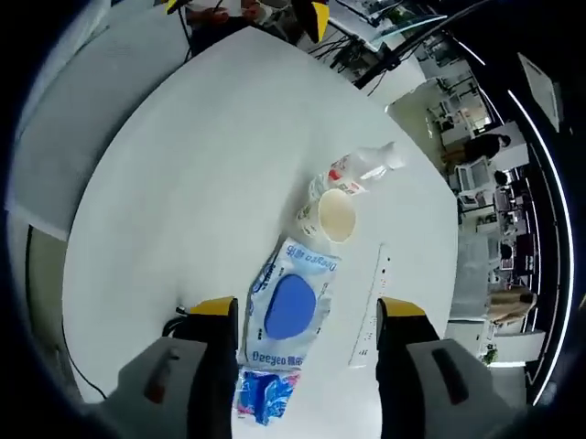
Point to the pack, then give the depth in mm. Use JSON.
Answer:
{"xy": [293, 320], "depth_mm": 267}

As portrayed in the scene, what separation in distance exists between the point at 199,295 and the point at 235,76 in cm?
41.2

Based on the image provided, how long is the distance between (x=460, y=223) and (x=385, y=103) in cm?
262.9

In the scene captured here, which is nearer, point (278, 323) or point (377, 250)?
point (278, 323)

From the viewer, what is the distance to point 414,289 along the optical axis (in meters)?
0.46

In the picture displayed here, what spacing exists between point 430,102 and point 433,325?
4.79 m

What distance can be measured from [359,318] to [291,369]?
17.6 centimetres

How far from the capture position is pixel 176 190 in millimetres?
233

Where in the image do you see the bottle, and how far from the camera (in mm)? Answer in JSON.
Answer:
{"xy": [357, 169], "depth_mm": 237}

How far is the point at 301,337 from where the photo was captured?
267mm

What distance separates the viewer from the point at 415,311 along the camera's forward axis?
0.248 feet

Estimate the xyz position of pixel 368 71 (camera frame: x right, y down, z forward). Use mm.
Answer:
(240, -527, 544)

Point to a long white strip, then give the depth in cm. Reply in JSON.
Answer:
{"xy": [371, 302], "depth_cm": 36.6}

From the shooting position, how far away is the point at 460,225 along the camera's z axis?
2.74m

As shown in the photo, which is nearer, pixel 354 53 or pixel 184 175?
pixel 184 175

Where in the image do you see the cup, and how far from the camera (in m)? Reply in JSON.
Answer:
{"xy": [334, 215], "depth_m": 0.263}

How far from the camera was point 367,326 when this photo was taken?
350 millimetres

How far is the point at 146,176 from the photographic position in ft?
0.69

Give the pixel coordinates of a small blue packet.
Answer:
(265, 398)

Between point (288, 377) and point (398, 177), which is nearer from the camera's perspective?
point (288, 377)

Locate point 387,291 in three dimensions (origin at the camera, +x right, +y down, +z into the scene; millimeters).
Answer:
(197, 184, 397)

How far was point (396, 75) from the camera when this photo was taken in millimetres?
1324
